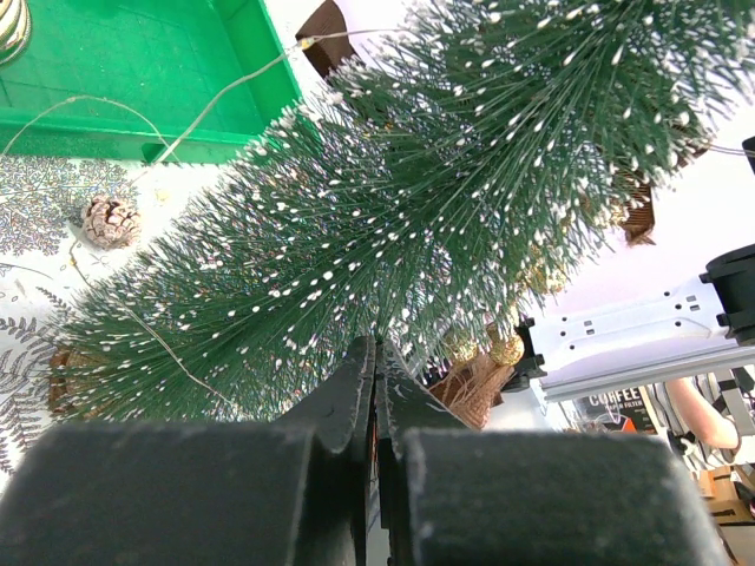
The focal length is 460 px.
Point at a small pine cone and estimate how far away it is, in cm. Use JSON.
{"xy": [111, 218], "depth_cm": 35.2}
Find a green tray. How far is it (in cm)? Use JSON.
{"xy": [153, 56], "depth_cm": 44.4}
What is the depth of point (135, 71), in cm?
42.1
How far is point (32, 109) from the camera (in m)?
0.337
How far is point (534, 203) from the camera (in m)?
0.144
